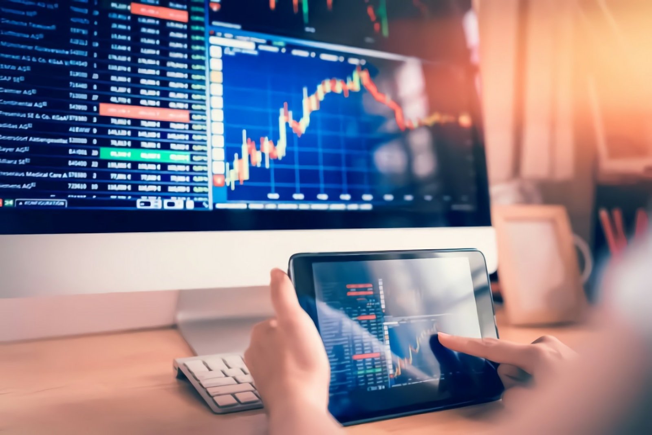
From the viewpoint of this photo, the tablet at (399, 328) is 56.5 cm away.
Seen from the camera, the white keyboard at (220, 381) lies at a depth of 57.0 cm.
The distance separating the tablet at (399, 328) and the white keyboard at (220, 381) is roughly 18.6 cm.
